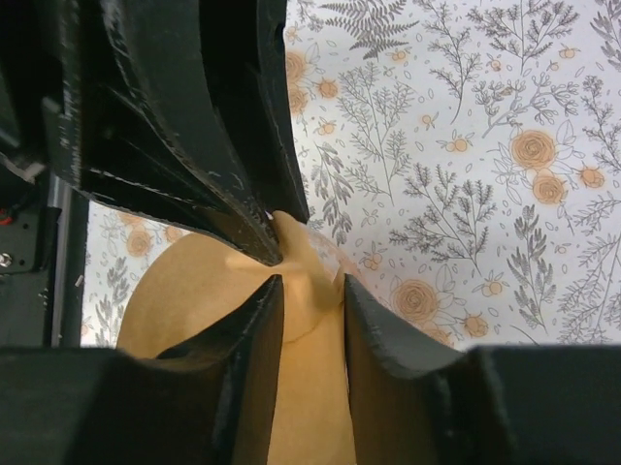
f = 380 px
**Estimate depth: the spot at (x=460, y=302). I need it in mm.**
Approximately 338 mm.

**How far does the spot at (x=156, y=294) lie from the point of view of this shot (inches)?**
Approximately 6.5 in.

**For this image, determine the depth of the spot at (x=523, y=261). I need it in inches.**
Approximately 13.3 in.

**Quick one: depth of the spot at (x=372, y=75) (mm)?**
Approximately 395 mm.

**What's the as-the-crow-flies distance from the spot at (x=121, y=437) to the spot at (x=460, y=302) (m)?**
Approximately 0.341 m.

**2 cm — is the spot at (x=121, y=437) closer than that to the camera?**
No.

